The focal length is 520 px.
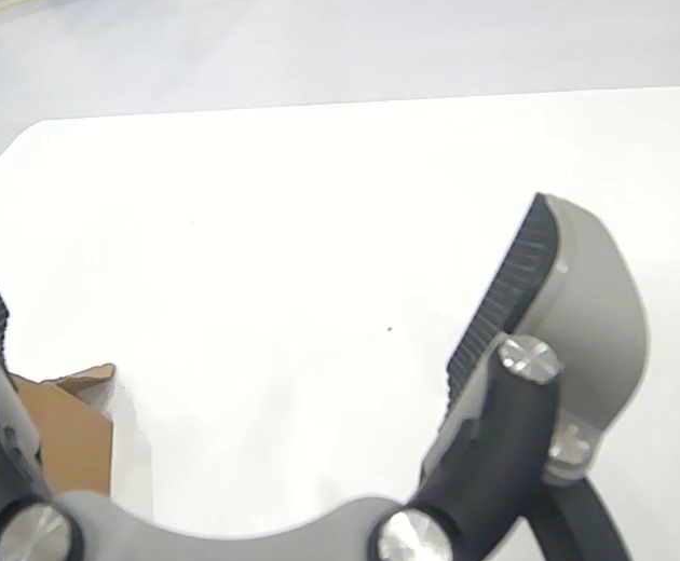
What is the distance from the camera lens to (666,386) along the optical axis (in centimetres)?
34.9

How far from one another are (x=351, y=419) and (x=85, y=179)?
49.8 centimetres

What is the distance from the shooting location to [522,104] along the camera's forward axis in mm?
504

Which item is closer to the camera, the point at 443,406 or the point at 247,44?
the point at 443,406

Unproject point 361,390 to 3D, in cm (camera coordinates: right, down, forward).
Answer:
(1.5, 7.4, 39.4)

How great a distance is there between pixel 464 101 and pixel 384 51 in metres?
1.375

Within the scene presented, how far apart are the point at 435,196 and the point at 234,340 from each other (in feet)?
0.694

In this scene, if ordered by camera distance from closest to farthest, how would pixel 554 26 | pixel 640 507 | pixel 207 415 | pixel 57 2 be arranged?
1. pixel 640 507
2. pixel 207 415
3. pixel 554 26
4. pixel 57 2

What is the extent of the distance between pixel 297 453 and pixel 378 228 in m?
0.199

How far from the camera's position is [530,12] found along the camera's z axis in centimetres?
164.0

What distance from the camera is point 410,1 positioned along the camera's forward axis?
1.881m

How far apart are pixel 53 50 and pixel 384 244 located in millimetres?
3463

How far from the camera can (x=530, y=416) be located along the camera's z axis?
0.075m

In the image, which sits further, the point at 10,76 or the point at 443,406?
the point at 10,76

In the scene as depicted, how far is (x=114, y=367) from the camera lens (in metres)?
0.461

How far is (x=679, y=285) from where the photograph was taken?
0.379 meters

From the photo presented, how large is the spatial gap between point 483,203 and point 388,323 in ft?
0.426

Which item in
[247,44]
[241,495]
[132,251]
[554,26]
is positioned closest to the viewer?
[241,495]

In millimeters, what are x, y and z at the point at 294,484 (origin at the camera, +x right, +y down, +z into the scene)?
(-30, 134, 369)

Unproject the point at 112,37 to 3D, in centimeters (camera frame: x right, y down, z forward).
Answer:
(-129.7, -144.8, 270.5)

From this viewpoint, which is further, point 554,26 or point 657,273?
point 554,26

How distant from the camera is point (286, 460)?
1.246ft

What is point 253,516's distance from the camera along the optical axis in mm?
363
